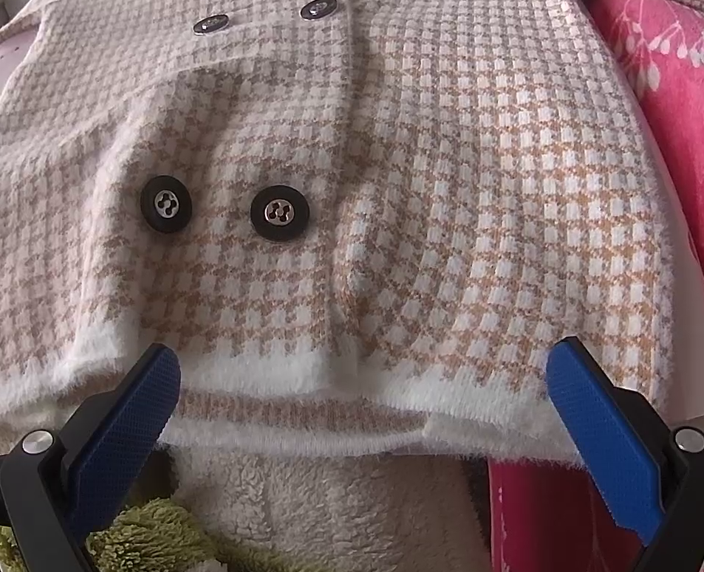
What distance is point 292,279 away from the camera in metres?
0.19

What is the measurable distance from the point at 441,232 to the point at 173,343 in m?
0.13

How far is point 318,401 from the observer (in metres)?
0.17

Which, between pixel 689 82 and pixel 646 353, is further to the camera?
pixel 689 82

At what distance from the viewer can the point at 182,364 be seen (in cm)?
17.6

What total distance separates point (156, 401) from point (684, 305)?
22.0 cm

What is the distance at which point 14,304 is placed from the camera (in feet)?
0.62

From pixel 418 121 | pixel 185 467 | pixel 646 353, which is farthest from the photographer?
pixel 418 121

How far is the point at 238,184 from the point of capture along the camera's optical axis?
205 millimetres

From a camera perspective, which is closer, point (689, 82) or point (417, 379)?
point (417, 379)

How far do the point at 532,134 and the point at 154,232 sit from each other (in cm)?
19.8

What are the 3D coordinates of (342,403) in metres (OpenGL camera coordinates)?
(-0.004, -0.047, -0.178)

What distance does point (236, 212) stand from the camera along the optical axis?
0.20 metres

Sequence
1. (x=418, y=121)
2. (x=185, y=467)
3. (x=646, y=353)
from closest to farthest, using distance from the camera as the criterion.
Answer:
(x=646, y=353), (x=185, y=467), (x=418, y=121)

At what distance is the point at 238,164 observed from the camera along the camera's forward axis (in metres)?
0.21

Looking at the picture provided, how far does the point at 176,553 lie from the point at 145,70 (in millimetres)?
280

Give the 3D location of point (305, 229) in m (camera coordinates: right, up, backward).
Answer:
(-0.021, 0.025, -0.203)

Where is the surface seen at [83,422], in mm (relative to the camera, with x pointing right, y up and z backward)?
(-53, -29, -77)

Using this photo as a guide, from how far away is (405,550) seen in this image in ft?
0.57

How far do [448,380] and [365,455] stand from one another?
0.161 feet

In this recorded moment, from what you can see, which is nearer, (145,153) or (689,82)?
(145,153)

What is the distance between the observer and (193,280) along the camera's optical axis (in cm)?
19.0

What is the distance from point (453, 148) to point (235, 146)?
0.11 metres
